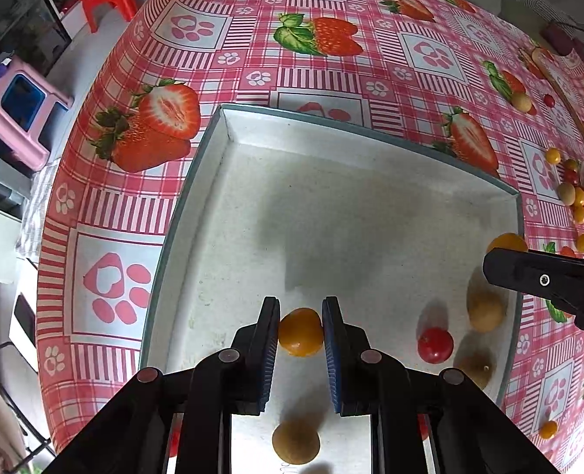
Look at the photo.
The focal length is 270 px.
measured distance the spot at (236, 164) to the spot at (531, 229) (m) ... 0.26
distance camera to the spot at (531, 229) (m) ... 0.17
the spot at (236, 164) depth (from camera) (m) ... 0.17
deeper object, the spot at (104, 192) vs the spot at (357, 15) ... spot at (357, 15)
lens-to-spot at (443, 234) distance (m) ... 0.16
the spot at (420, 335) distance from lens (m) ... 0.15
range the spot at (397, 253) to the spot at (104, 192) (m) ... 0.19
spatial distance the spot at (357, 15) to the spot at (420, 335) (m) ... 0.32
